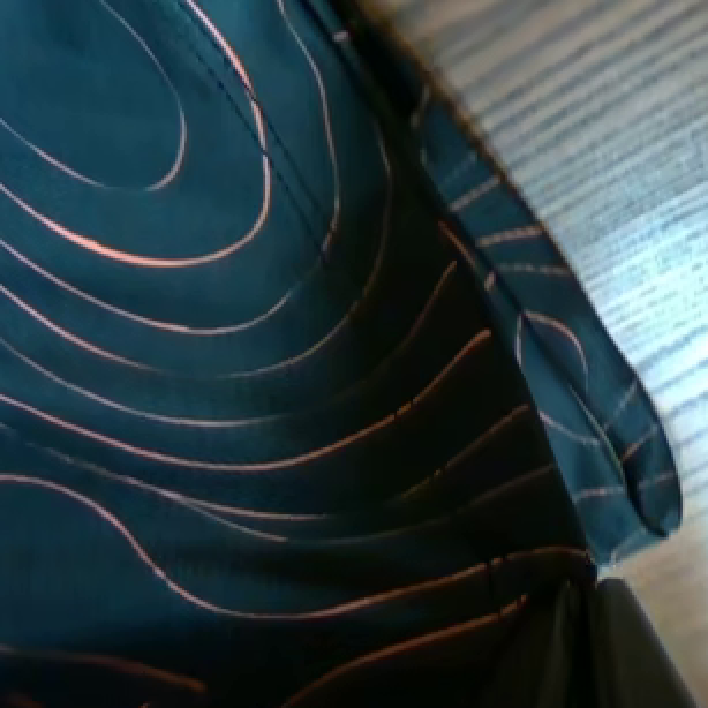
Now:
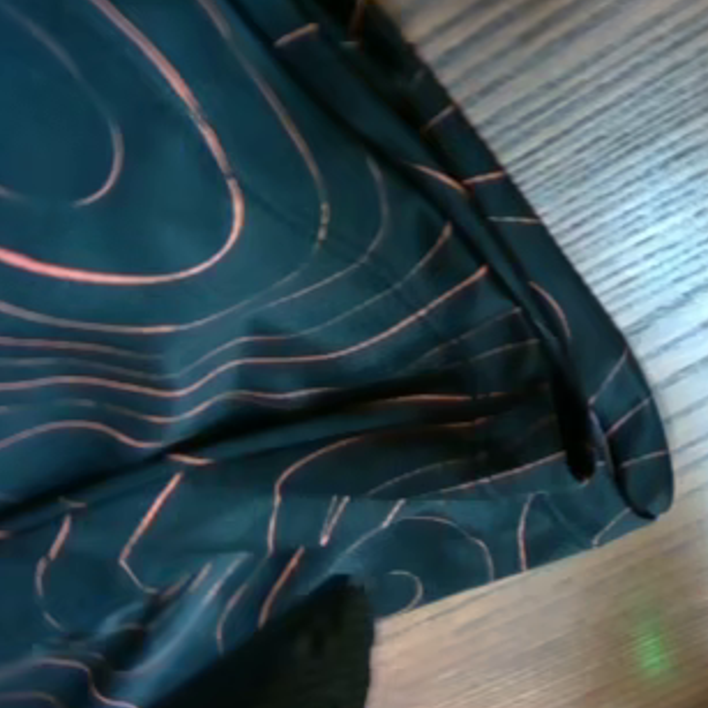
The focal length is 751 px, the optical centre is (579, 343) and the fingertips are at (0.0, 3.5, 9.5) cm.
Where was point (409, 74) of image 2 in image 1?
[464, 156]
